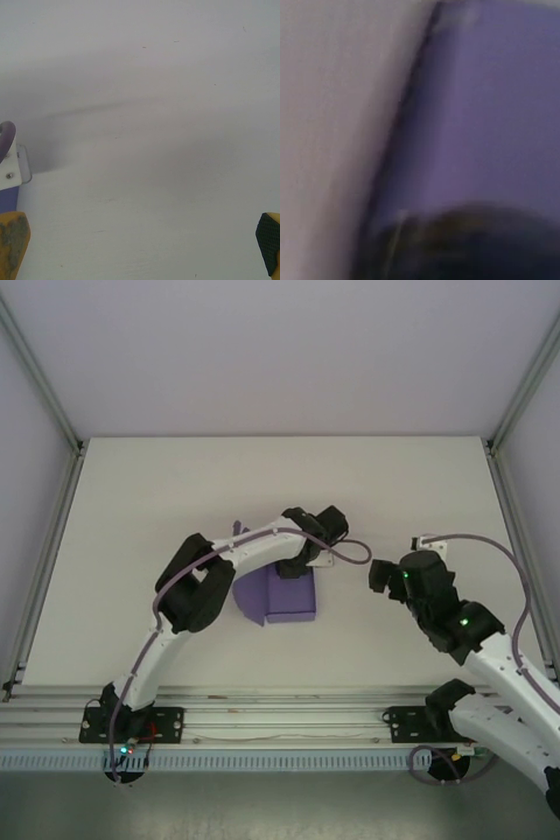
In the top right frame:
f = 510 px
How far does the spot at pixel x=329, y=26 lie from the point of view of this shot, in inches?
2.6
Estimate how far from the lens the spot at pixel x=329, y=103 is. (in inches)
2.9
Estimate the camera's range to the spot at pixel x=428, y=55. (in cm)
6.4
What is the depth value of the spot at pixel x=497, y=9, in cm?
5.9
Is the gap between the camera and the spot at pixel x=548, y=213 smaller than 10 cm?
yes
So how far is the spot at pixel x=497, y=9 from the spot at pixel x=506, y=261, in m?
0.037
